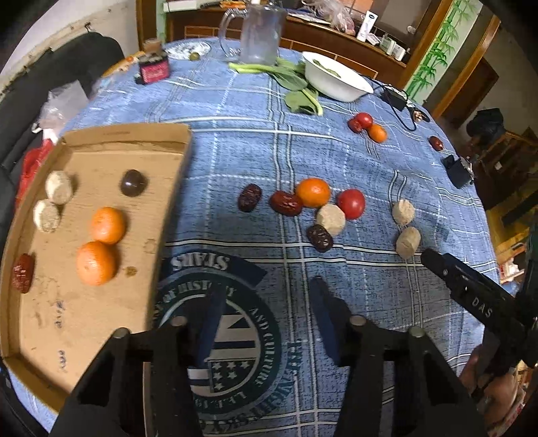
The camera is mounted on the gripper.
left or right: which way does the red-brown date at (286, 204) go to reach the dark round fruit at (133, 184)? Format: JSON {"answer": "left"}
Could you check if the red tomato at (350, 201) is to the left or right of the dark round fruit at (133, 184) in this image? Format: JSON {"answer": "right"}
Does the red-brown date at (286, 204) have a width larger than 3 cm? Format: JSON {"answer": false}
